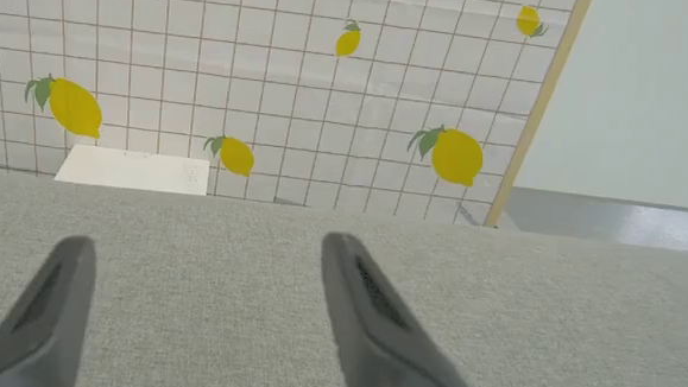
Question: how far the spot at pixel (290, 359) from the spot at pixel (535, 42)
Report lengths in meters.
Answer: 0.749 m

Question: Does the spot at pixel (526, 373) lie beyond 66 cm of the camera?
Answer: no

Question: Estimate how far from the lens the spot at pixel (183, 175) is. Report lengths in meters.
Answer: 0.858 m

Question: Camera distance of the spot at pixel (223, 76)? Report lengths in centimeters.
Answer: 84.5 cm

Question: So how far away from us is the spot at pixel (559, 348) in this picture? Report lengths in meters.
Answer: 0.328 m

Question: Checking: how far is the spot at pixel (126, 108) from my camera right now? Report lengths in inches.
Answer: 33.2 in

